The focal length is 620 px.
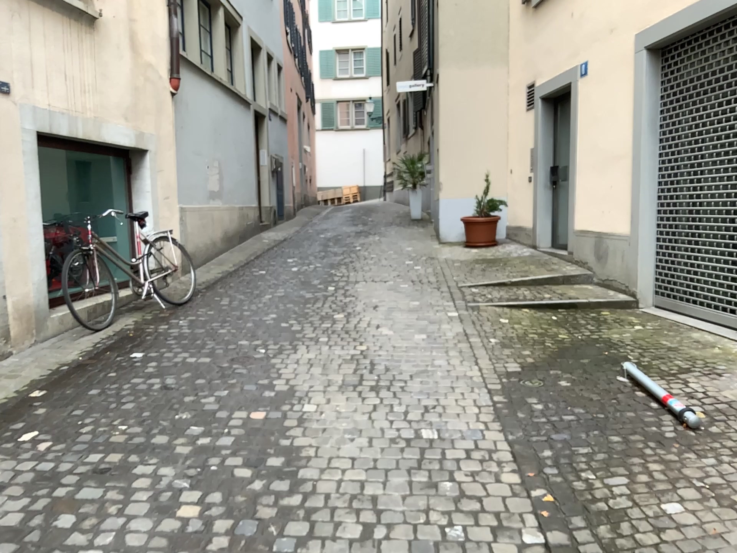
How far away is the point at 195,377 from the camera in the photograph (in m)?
4.00

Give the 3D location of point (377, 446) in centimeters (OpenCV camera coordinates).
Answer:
(7, 83, 302)

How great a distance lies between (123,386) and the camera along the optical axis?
3.87 m

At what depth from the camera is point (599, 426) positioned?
3137mm

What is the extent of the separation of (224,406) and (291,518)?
48.0 inches

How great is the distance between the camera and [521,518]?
7.89 feet

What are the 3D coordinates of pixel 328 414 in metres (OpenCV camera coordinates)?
(-0.19, 0.76, 3.40)

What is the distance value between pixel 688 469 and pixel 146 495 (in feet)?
7.60

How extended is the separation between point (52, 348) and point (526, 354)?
356 cm

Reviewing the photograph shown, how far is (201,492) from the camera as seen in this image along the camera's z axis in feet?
8.59

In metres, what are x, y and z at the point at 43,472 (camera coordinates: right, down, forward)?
(-1.46, 0.89, 2.81)

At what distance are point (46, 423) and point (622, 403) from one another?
3.15 meters

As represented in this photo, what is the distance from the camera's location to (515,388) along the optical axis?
12.2 ft

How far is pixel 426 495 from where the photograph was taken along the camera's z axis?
8.48 ft

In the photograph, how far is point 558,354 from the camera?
439 cm

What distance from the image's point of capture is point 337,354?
442cm

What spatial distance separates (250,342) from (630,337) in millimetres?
2950
